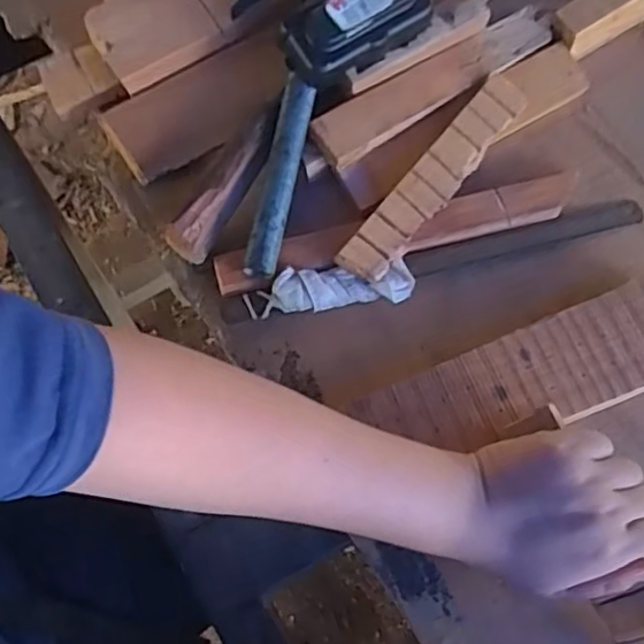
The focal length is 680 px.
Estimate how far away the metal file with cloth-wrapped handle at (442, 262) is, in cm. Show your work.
Opposite edges: (247, 307), (641, 222)
Real span ≈ 27.4 cm
Apparent span = sqrt((641 - 247)^2 + (307 - 222)^2) = 403 px
Depth = focal length * real span / apparent span = 680 * 27.4 / 403 = 46.2 cm
